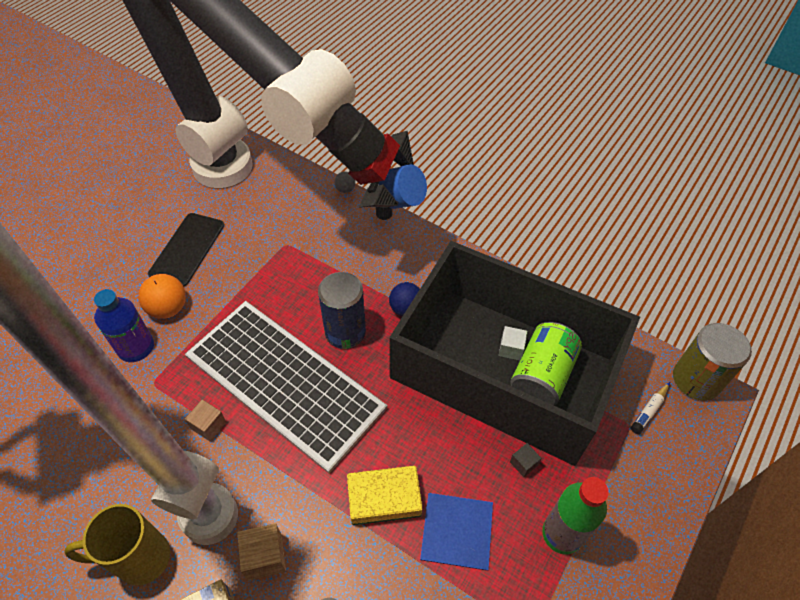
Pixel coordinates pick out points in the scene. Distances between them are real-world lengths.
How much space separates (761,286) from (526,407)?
1.494 metres

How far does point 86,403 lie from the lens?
56.7 cm

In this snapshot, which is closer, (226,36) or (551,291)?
(226,36)

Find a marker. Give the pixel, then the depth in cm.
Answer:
(649,410), 96.7 cm

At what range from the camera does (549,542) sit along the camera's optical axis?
33.89 inches

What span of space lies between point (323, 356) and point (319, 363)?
1.11 inches

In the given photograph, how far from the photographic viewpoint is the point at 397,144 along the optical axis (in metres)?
0.955

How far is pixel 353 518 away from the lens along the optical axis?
33.87 inches

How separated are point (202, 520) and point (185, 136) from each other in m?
0.677

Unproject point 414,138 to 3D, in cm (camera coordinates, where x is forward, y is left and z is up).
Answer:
(239.2, -5.3, 58.9)

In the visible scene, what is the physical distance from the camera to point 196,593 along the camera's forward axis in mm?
781

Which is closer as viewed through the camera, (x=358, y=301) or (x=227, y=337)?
(x=358, y=301)

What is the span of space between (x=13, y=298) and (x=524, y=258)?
5.769ft

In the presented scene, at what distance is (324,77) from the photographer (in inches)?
33.26

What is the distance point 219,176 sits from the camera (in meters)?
1.217

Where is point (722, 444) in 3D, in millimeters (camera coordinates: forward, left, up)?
(956, -470, -210)

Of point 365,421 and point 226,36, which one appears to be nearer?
point 226,36

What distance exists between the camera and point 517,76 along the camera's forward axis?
2603mm

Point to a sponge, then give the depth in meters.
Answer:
[384, 495], 0.876 meters
